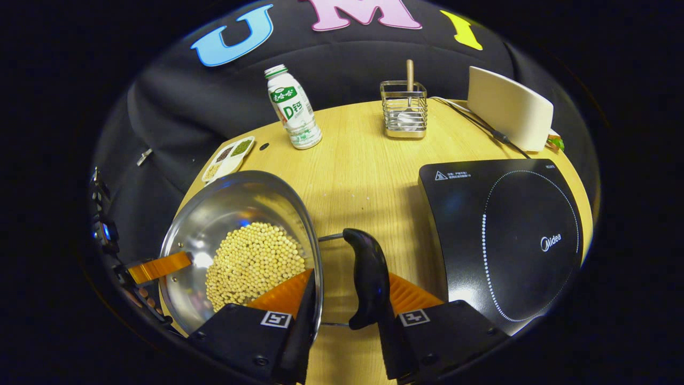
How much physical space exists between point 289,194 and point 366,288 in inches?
4.37

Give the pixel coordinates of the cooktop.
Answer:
(502,235)

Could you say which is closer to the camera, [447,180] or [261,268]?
[447,180]

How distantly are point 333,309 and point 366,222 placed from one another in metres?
0.120

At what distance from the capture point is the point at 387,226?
7.46 inches

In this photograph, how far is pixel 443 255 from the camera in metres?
0.112

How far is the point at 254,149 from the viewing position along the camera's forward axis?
1.296 feet

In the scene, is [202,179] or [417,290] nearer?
[417,290]

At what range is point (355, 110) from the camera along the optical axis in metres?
0.401

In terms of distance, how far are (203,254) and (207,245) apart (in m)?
0.020

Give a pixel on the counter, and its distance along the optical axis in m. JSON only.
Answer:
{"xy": [363, 160], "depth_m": 0.269}

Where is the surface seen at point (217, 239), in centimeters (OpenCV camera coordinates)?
(-19.8, 7.7, 21.2)

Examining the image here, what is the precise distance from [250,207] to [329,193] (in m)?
0.114

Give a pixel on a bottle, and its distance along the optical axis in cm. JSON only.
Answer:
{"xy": [291, 109], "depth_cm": 25.5}

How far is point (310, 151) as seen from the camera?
321 millimetres

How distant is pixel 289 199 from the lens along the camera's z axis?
0.161m

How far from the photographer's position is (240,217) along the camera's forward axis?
222 mm

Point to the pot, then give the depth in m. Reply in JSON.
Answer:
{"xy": [235, 251], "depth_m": 0.203}

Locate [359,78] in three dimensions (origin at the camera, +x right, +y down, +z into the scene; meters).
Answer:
(0.056, -0.453, 0.453)

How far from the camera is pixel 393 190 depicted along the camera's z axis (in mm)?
219

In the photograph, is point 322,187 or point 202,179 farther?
point 202,179
